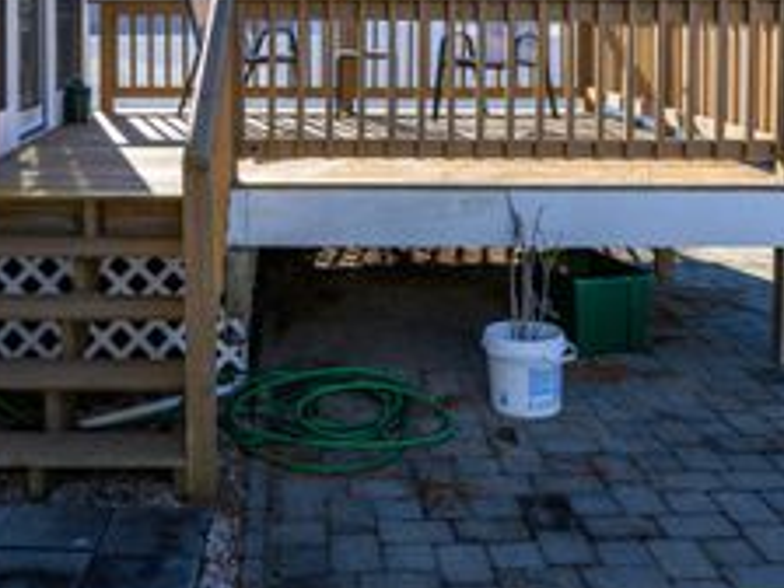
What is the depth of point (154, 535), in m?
4.18
